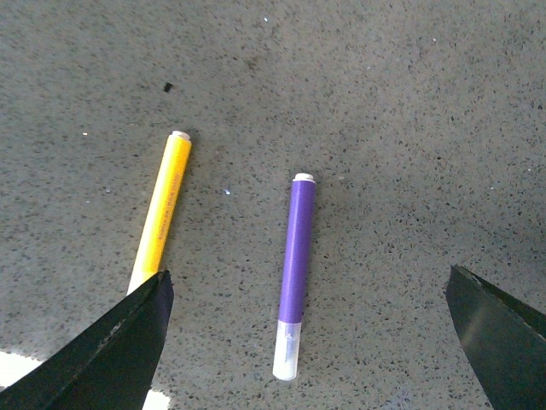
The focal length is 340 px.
Estimate the camera's range to the spot at pixel 145,350. Give it in cm. Number only. 8.3
From where this photo was taken, how far away is the purple pen at 298,256, in cm? Number only. It may not be in the frame, in which case answer "NOT_FOUND". 22.3
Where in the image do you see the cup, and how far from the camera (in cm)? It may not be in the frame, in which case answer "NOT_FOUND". NOT_FOUND
